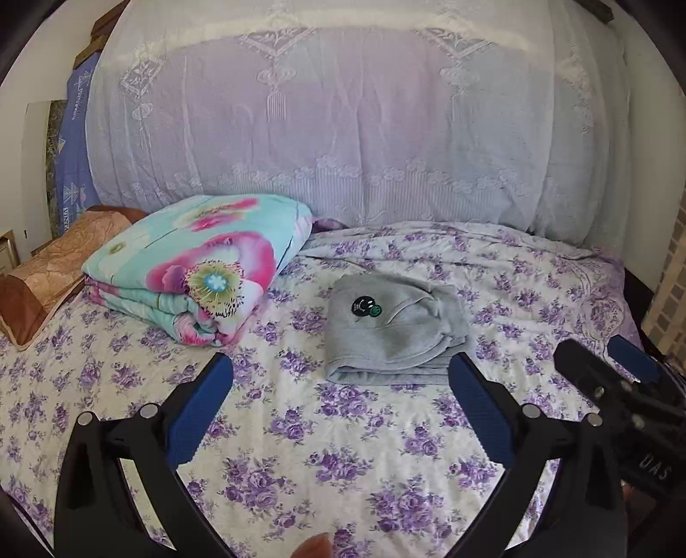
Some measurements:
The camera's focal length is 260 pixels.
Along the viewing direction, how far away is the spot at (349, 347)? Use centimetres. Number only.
39

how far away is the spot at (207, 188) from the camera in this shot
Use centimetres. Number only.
64

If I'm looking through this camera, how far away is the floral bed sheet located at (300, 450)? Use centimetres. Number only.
27

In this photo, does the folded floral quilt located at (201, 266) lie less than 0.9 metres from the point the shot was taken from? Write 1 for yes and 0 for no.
1

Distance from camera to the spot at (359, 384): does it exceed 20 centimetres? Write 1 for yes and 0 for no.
1

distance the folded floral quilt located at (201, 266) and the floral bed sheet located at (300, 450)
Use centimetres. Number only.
31

